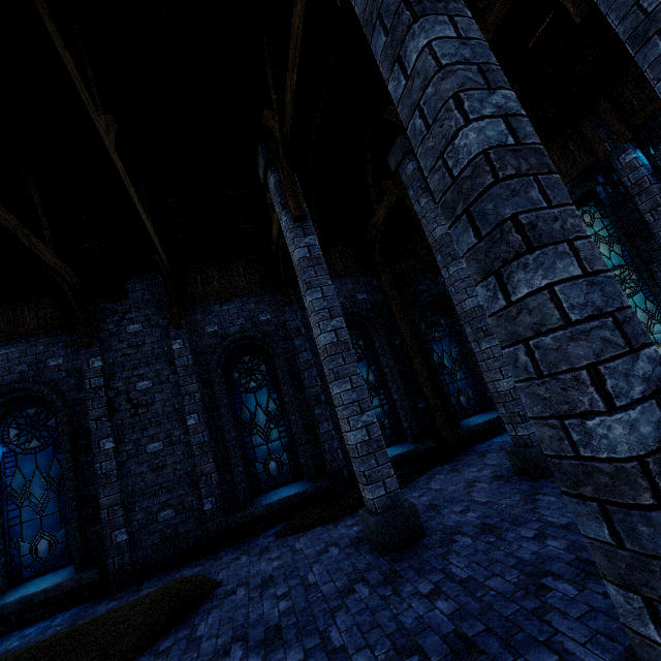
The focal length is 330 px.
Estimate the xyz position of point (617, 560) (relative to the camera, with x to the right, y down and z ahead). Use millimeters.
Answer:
(1345, 1078, 1551)

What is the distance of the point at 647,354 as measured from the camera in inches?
61.4

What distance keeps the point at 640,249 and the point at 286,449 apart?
9.93 m

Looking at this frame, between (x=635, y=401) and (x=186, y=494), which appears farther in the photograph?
(x=186, y=494)

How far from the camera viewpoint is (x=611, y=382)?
1.47 metres

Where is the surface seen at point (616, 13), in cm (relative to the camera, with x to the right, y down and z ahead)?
(300, -333, 348)

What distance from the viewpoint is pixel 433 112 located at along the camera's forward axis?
2.03m

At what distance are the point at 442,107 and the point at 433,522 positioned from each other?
5581 mm

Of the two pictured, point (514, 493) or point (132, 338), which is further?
point (132, 338)

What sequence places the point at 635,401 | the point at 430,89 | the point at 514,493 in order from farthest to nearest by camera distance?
1. the point at 514,493
2. the point at 430,89
3. the point at 635,401

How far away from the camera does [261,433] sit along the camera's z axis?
8695mm

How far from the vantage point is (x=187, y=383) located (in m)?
8.23

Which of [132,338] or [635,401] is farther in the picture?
[132,338]

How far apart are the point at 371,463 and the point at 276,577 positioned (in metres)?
2.29

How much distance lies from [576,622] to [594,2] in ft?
20.3

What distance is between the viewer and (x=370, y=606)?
11.9ft

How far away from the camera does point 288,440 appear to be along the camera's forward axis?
28.8ft

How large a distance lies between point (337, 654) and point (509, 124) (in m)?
4.45

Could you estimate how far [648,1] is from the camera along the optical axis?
323 centimetres

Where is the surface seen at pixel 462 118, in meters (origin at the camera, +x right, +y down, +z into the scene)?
(0.74, -1.20, 1.86)

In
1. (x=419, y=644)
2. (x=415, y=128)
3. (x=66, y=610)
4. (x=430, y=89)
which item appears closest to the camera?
(x=430, y=89)

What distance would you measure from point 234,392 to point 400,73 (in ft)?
26.4

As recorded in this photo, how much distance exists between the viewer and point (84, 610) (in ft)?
20.5
